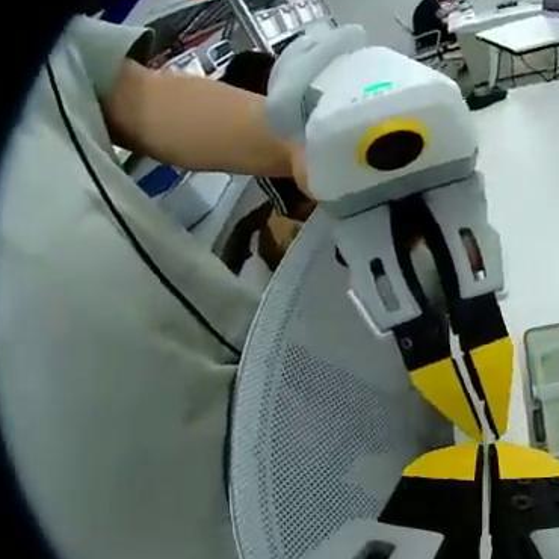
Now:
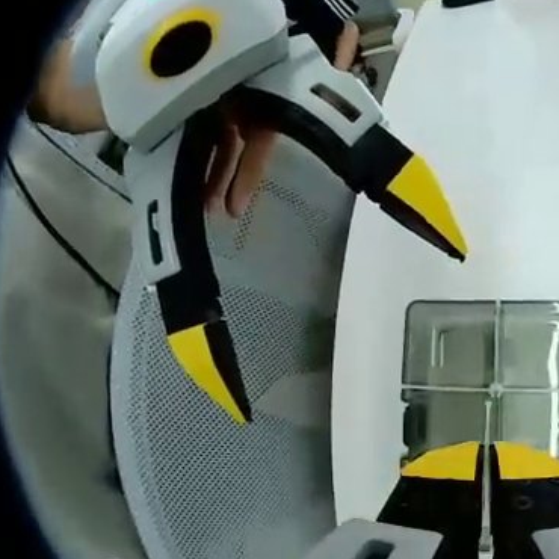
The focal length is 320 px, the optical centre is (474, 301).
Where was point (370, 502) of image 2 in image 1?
hidden
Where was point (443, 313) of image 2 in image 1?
[550, 334]
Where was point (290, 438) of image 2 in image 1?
hidden
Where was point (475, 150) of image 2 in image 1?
[535, 225]
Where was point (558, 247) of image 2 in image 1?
out of view
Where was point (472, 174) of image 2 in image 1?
[538, 243]
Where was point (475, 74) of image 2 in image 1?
[516, 167]
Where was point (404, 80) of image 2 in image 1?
hidden
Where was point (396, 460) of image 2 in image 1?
hidden
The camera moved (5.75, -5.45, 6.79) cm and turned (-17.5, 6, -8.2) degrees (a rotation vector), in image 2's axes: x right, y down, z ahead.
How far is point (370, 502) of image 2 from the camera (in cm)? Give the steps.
Match in image 1: hidden, so can't triangulate
Depth: about 21.1 cm
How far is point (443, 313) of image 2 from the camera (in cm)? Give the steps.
Match in image 1: (550, 334)
Lens distortion: small
Corrected for the turn = (550, 334) rotated by (17.5, -6, 8.2) degrees = (517, 244)
Parallax in x = 517 - 443 = 74 px
Pixels from centre = 517 - 474 = 43 px
Depth = (focal length * move right - pixels from centre * move ahead) / parallax = (320 * 5.75 - 43 * 6.79) / 74 = (1840 - 291.97) / 74 = 1548.03 / 74 = 20.9 cm
